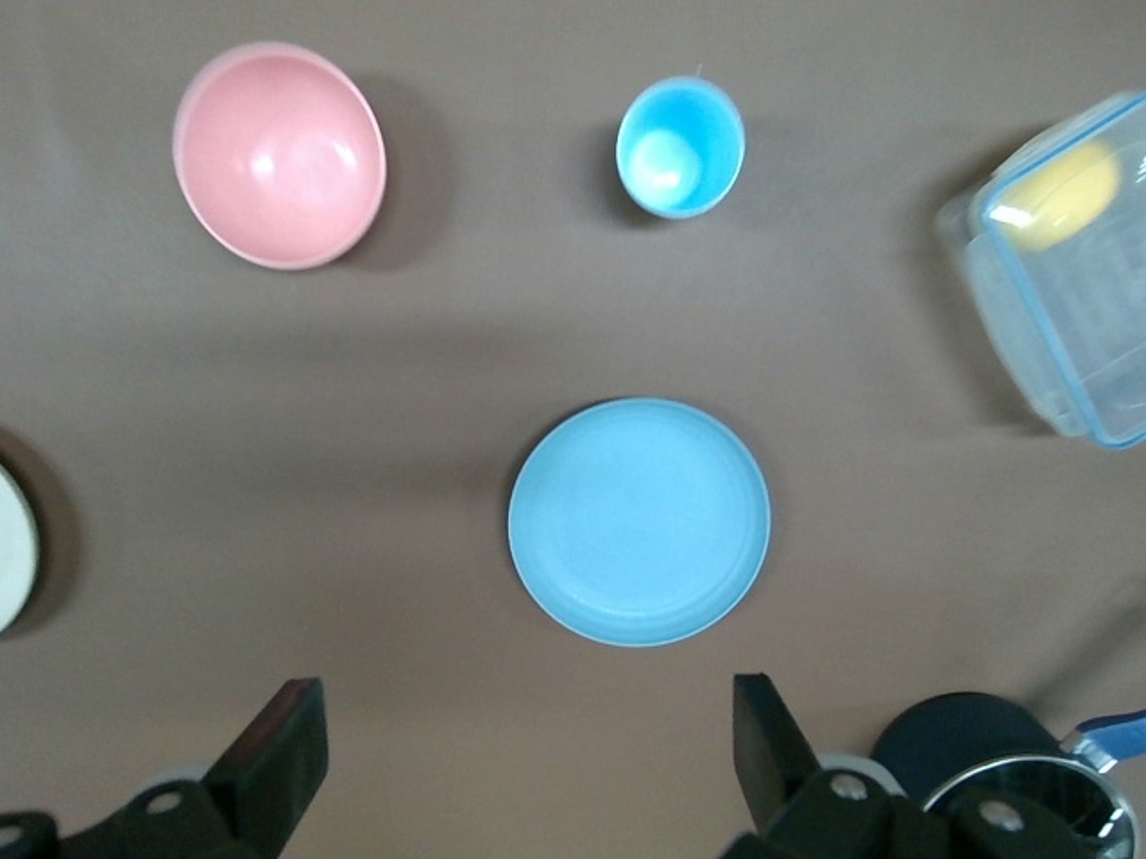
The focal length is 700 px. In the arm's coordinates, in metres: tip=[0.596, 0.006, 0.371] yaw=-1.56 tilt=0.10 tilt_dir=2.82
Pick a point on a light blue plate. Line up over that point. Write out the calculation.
Light blue plate: at (640, 521)
Going straight down, the gripper lands at: (574, 405)
Offset right in the image ≈ 0.051 m
Offset up in the image ≈ -0.094 m
Image right, in the arm's axes = (cos(yaw), sin(yaw)) = (cos(-1.56), sin(-1.56)) = (0.011, -1.000)
Image up, in the arm's axes = (-sin(yaw), cos(yaw)) = (1.000, 0.011)
Move = offset right × image right + offset up × image up = 0.051 × (0.011, -1.000) + (-0.094) × (1.000, 0.011) = (-0.093, -0.052) m
Goal = tip + move = (0.596, 0.006) + (-0.093, -0.052) = (0.503, -0.046) m
Distance to move = √((-0.093)² + (-0.052)²) = 0.107 m
Lined up before moving (within 0.02 m)? 0.107 ≥ 0.02, so no
